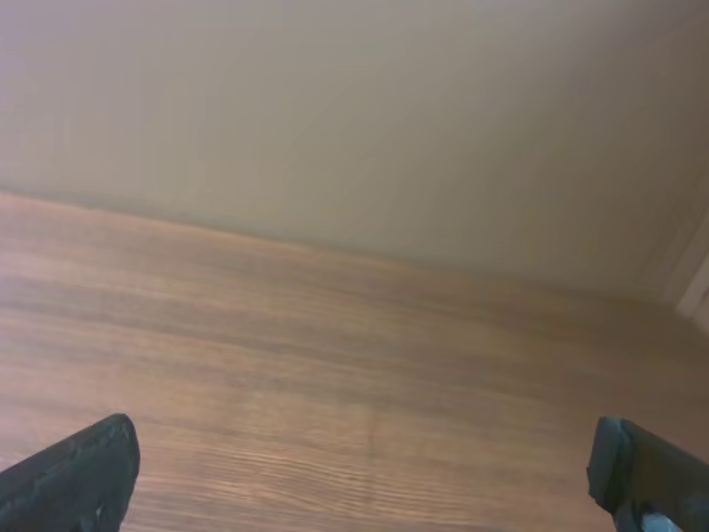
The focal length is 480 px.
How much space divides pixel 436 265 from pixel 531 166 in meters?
0.177

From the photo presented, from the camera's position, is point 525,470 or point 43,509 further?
point 525,470

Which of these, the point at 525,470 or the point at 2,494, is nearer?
the point at 2,494

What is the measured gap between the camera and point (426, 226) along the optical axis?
2.091 feet

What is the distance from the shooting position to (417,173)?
60.6 centimetres

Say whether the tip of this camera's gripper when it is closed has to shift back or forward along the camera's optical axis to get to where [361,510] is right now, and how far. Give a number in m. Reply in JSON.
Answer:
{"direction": "forward", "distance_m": 0.199}

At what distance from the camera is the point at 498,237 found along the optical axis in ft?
2.115

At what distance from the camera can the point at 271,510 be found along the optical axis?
28.2 centimetres

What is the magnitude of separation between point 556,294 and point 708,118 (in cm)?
28.7

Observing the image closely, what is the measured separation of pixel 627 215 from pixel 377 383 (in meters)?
0.450

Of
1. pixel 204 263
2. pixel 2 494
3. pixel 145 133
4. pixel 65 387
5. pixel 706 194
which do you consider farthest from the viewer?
pixel 706 194

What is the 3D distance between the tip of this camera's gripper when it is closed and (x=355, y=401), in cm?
29.5

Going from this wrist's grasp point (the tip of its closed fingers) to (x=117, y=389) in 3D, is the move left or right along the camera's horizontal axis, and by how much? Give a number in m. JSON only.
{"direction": "left", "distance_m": 0.171}

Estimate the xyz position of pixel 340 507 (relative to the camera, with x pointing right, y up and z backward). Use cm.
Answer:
(-0.8, -14.8, -29.2)

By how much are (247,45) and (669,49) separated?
49.1cm

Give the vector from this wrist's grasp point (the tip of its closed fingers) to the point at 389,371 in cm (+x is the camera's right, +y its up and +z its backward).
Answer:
(2.8, -5.8, -32.7)

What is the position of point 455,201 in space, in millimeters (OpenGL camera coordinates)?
(133, 84, -623)

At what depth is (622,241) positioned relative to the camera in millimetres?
649

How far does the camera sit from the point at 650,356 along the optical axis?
0.532 meters

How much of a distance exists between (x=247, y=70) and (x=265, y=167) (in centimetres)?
11.4

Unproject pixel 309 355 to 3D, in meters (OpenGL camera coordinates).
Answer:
(-0.039, -0.078, -0.423)

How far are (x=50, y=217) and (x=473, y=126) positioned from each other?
0.509m

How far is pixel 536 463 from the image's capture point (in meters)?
0.354

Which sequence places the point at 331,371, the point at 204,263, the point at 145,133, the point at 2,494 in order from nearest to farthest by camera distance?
the point at 2,494 → the point at 331,371 → the point at 204,263 → the point at 145,133

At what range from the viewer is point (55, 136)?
0.581 m

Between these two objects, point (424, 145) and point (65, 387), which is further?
point (424, 145)

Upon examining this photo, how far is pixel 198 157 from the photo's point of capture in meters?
0.595
